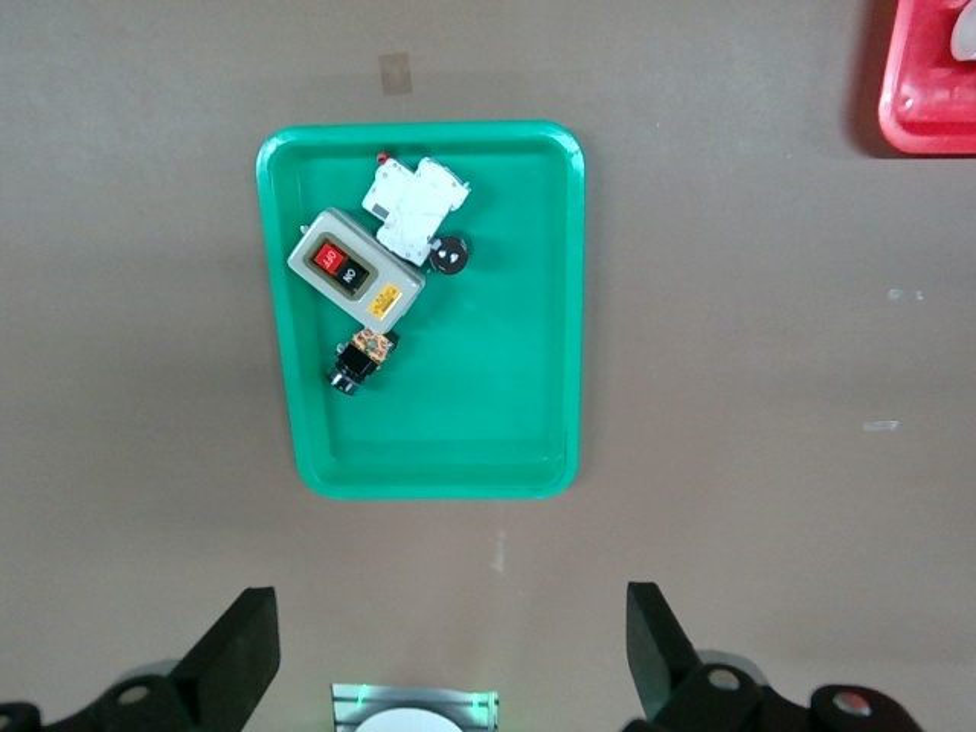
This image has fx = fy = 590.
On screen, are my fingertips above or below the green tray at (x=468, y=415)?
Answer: In the image, the fingertips are below the green tray at (x=468, y=415).
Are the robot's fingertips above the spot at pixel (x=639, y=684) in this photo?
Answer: Yes.
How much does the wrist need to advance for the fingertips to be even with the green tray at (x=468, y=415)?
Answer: Still 39.9 centimetres.
